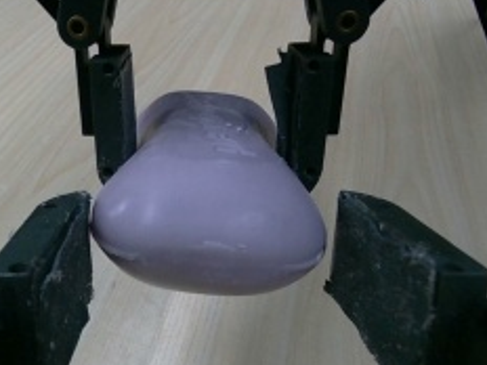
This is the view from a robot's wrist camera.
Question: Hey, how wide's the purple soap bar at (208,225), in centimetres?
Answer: approximately 4.8 cm

